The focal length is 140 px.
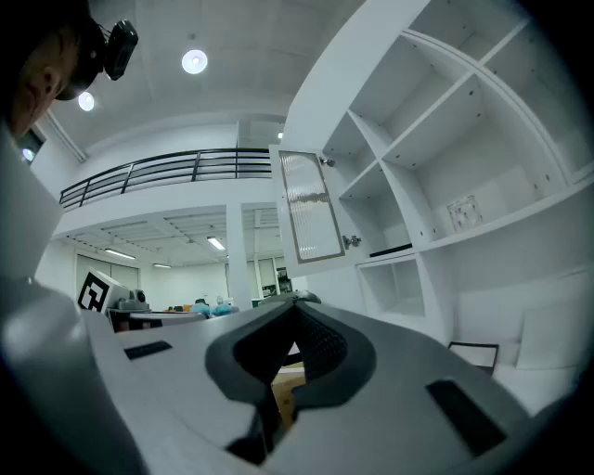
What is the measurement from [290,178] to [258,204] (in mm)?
1581

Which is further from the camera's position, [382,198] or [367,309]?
[382,198]

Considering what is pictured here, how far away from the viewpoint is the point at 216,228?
302.2 cm

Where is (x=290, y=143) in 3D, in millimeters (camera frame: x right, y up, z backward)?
(-100, 1424, -1944)

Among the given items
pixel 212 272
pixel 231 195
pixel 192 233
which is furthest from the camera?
pixel 212 272

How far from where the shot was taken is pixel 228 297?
440.1 centimetres

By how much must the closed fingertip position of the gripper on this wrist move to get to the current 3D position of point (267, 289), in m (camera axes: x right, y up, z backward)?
(-1.041, -1.884, -4.616)

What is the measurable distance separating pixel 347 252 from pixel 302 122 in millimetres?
1718

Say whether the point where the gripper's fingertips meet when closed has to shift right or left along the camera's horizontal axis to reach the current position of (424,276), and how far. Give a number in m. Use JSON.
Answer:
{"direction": "right", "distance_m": 0.362}

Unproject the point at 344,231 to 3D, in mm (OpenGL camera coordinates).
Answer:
(210, 17, -603)

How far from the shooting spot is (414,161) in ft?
1.345

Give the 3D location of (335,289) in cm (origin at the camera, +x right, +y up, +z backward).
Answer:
(33.8, -48.6, -117.6)

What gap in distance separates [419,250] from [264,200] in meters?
2.009

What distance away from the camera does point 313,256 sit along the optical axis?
53.0cm

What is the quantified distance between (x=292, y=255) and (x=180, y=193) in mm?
2200

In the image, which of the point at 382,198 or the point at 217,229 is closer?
the point at 382,198

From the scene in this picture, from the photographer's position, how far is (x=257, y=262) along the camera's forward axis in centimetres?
481.7

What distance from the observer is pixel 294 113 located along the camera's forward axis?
166.4 cm

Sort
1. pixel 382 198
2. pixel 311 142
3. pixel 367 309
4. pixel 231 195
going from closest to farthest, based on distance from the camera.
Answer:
pixel 367 309 < pixel 382 198 < pixel 311 142 < pixel 231 195

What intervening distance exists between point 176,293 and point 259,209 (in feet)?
15.059

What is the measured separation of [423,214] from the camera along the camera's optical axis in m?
0.392

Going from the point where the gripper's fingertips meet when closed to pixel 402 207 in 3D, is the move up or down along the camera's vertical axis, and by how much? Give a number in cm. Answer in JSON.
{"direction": "up", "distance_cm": 13.6}

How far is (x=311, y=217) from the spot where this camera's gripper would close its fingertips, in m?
0.493

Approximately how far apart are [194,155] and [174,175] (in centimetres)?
54.9

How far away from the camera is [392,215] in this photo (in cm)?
61.1

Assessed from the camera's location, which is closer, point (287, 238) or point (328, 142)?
point (287, 238)

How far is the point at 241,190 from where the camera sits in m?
1.988
